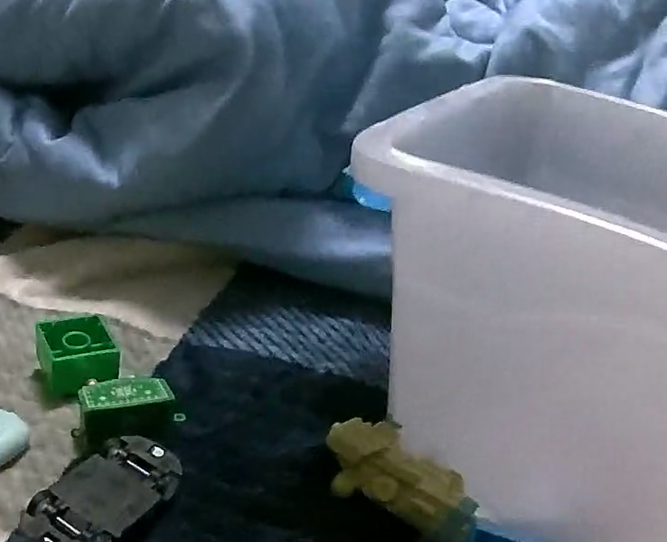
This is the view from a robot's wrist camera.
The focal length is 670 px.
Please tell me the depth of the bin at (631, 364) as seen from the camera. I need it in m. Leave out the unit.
0.185

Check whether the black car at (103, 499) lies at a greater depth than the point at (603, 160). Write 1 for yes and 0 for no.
0

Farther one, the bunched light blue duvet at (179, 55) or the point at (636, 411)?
bunched light blue duvet at (179, 55)

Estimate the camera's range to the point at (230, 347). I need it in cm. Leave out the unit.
32.7

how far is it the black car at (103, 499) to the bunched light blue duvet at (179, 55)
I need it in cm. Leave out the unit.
22.5

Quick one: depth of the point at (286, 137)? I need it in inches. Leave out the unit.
13.4

